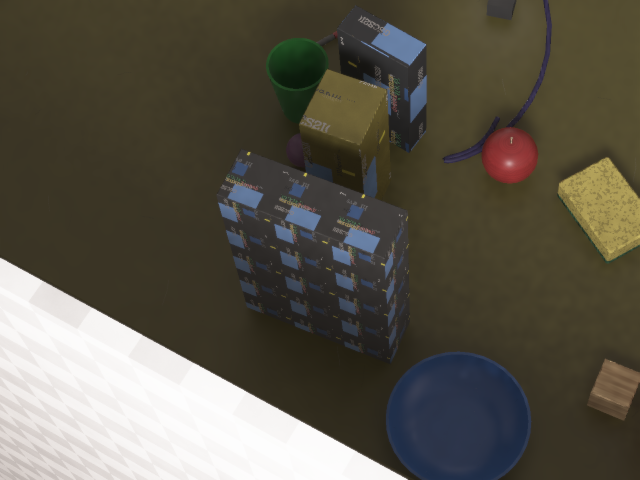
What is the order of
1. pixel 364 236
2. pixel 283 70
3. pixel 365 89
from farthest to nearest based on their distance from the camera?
1. pixel 283 70
2. pixel 365 89
3. pixel 364 236

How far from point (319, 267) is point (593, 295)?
0.35m

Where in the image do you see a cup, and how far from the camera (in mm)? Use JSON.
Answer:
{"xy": [296, 72], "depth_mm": 1709}

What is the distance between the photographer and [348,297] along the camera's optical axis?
1.46 m

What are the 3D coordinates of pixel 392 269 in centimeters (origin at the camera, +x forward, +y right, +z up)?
(139.3, 6.9, -2.8)

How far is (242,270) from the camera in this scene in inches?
60.03

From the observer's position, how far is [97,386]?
1248 mm

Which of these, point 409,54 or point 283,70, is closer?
point 409,54

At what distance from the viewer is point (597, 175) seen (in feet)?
5.35

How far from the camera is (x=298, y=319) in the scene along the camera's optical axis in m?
1.58

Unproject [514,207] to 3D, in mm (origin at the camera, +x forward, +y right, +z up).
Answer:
(1653, 220, 37)

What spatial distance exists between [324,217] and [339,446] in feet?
1.14

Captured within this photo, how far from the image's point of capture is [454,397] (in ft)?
5.10

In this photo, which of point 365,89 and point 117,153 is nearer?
point 365,89

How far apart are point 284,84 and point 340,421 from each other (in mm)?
412

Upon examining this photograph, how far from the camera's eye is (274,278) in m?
1.50

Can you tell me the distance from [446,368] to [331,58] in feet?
1.40

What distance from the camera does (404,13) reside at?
5.831ft
